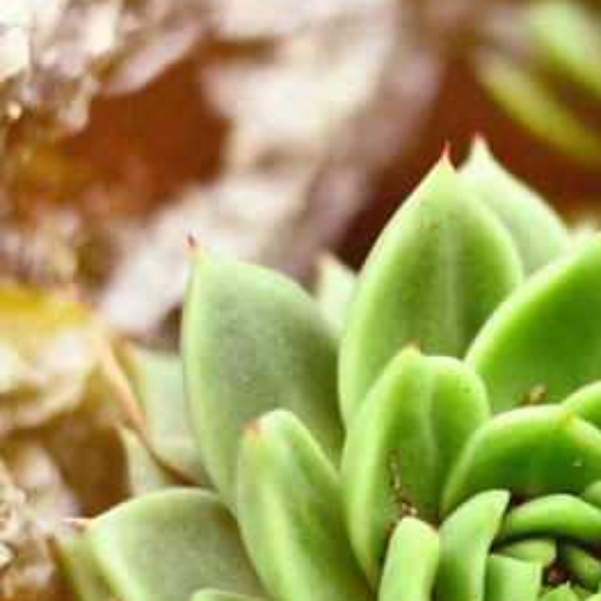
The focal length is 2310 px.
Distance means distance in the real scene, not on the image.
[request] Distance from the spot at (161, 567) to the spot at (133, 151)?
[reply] Roughly 10.7cm in a straight line.
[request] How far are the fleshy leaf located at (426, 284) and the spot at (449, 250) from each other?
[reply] 0.5cm
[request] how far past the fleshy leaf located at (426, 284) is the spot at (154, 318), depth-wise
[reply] by 5.6cm
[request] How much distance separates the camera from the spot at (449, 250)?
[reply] The depth is 28.4cm.
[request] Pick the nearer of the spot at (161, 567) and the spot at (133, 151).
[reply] The spot at (161, 567) is closer to the camera.
